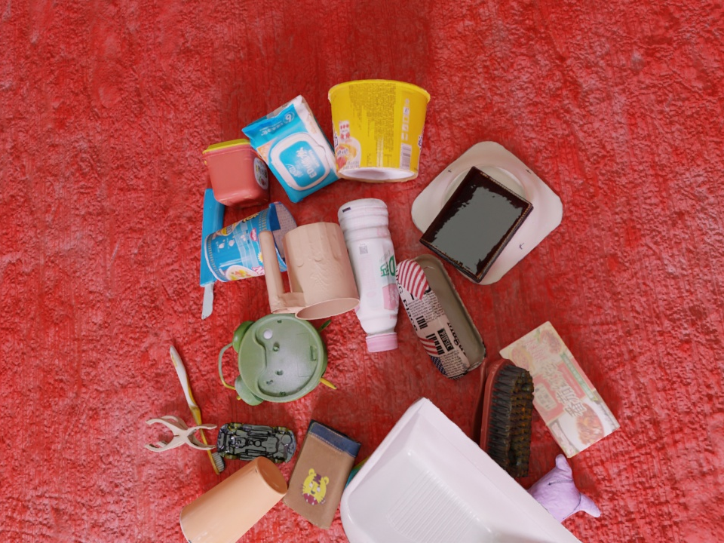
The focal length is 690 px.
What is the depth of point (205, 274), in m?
0.980
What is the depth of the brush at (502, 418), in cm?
83.5
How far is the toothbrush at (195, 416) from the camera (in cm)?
95.0
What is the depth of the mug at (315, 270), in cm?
86.5
